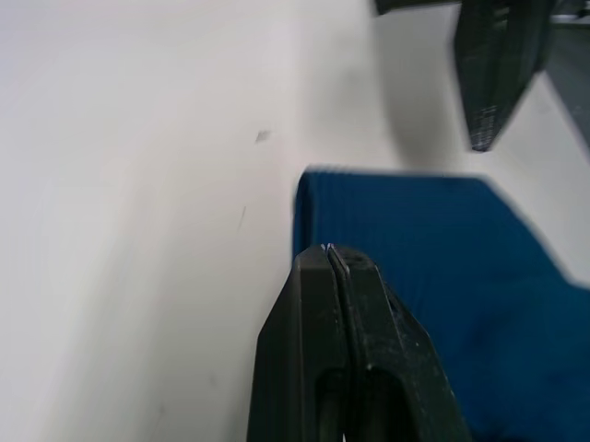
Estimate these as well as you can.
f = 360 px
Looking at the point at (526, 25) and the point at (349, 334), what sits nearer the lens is the point at (349, 334).
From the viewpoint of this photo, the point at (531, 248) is 141 millimetres away.
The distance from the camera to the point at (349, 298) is 66 millimetres.
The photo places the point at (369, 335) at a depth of 60 millimetres.
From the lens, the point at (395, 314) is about 64 millimetres away.
